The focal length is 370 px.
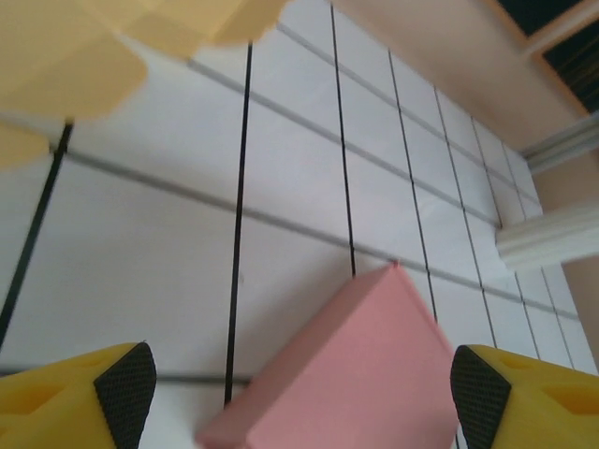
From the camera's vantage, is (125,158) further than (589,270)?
No

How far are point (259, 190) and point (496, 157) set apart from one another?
19.46 inches

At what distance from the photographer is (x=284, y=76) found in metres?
0.32

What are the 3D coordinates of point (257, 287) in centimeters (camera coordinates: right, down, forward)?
(-2.4, 3.7, 22.2)

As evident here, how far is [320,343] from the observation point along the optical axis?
19.0cm

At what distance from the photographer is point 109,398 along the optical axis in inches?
2.90

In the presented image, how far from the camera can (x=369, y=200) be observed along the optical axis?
1.069 feet

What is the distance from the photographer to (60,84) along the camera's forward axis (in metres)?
0.19

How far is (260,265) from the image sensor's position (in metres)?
0.23

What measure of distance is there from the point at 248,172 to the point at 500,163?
500 millimetres

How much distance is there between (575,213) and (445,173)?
0.14 metres

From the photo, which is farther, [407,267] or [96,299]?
[407,267]

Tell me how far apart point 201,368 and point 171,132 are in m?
0.14

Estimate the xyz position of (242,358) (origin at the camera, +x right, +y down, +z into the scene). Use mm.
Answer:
(-30, 71, 200)

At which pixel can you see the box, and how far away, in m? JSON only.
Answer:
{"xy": [348, 373], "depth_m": 0.188}

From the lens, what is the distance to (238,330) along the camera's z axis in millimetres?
204

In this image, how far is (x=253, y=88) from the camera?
0.28m

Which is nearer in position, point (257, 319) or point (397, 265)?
point (257, 319)
